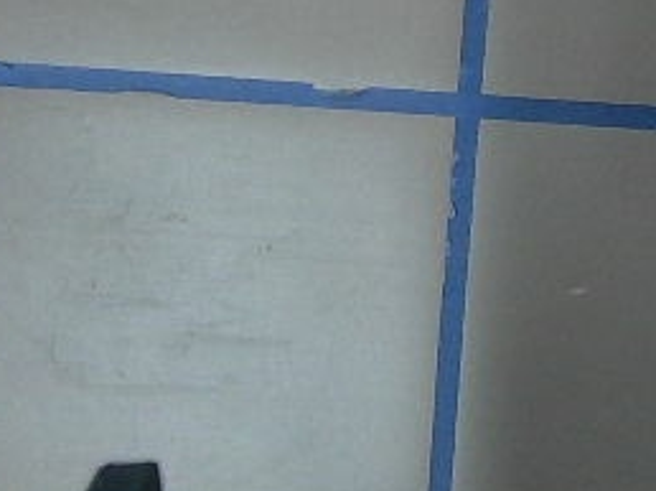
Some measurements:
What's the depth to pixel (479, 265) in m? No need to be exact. 0.49
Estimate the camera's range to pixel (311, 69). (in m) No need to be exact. 0.48
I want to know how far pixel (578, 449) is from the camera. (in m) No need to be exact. 0.50
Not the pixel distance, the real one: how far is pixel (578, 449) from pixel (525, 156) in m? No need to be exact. 0.13
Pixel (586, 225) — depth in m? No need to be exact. 0.48
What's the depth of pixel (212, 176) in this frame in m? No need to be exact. 0.49
